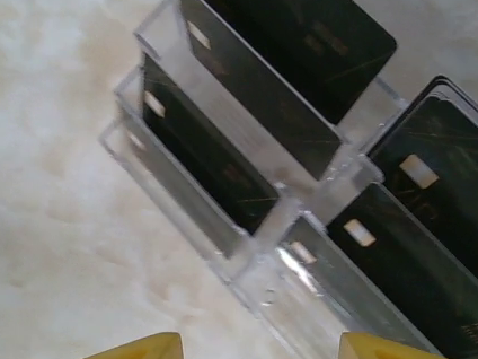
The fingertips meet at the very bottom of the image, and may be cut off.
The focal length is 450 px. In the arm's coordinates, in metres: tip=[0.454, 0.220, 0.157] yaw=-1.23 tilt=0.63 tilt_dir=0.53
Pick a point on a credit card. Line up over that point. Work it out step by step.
Credit card: at (475, 187)
Where the gripper would land: (296, 297)
Error right in the image ≈ 0.059 m
Error up in the image ≈ 0.040 m
Image right, in the arm's axes = (cos(yaw), sin(yaw)) = (cos(-1.23), sin(-1.23)) = (0.334, -0.942)
Image up, in the arm's axes = (-sin(yaw), cos(yaw)) = (0.942, 0.334)
Move = error right * image right + error up * image up = 0.059 * (0.334, -0.942) + 0.040 * (0.942, 0.334) = (0.057, -0.042) m
Target = tip + move = (0.454, 0.220) + (0.057, -0.042) = (0.511, 0.178) m
Distance to move = sqrt(0.057^2 + (-0.042)^2) = 0.071 m
Lined up to begin with (within 0.02 m)? 0.071 >= 0.02, so no
